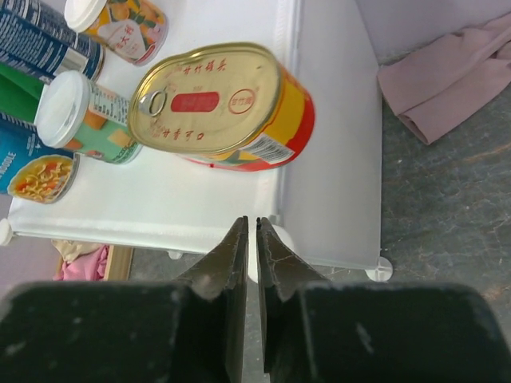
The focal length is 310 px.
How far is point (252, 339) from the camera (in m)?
0.519
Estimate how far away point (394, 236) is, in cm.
43.9
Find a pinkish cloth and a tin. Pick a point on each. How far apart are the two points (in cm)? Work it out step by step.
Pinkish cloth: at (435, 88), depth: about 42.4 cm
Tin: at (220, 105), depth: about 18.2 cm
Difference across the image: about 28.4 cm
Depth difference = 42.4 - 18.2 = 24.2 cm
Total distance = sqrt(difference across the image^2 + depth difference^2) = sqrt(28.4^2 + 24.2^2) = 37.3 cm
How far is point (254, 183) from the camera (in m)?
0.206
